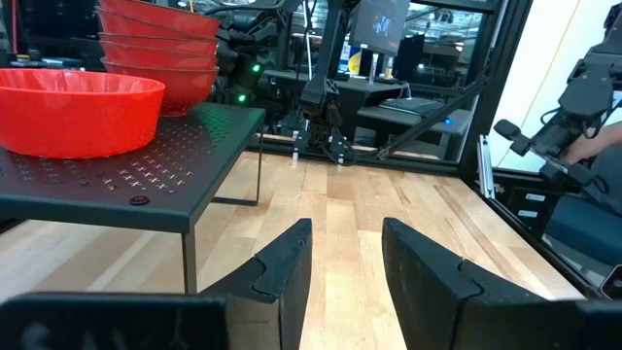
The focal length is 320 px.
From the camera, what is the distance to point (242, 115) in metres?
0.399

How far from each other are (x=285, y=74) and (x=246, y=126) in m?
0.985

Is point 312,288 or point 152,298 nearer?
point 152,298

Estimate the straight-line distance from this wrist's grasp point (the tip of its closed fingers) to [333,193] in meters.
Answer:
0.486

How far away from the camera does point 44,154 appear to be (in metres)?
0.196

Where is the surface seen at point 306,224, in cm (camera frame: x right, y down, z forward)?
(-0.2, 1.5, 10.1)

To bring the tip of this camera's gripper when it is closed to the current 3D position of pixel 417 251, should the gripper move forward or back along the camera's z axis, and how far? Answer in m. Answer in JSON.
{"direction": "back", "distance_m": 0.032}

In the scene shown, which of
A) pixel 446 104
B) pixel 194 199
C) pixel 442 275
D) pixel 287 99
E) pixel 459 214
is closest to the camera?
pixel 442 275

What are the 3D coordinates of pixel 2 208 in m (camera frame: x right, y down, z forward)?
(-0.153, 0.015, 0.153)

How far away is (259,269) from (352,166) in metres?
0.700

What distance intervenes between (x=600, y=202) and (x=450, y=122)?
1.263ft

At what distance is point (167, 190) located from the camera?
0.179m

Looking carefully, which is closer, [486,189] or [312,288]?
[312,288]

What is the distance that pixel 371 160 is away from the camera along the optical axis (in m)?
0.781

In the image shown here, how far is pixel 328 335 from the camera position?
28.2 cm

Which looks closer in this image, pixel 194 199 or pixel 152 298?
pixel 152 298

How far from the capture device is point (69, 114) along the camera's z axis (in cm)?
18.8

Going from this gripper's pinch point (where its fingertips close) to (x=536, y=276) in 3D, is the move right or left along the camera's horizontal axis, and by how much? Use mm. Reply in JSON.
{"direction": "right", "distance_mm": 288}

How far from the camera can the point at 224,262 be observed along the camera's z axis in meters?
0.360

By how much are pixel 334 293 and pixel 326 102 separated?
0.470 m

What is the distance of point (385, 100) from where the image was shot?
4.190 feet

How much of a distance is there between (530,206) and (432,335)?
2.940ft

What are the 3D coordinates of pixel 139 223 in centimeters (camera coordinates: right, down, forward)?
(-8.7, 2.2, 15.7)

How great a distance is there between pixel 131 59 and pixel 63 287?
0.233m

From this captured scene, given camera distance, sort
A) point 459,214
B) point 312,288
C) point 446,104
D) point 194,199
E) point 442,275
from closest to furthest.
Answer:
point 442,275, point 194,199, point 312,288, point 459,214, point 446,104

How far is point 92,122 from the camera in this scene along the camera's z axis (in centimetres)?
19.8

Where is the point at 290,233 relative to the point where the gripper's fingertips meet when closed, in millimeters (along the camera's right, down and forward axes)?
(-17, -3, -17)
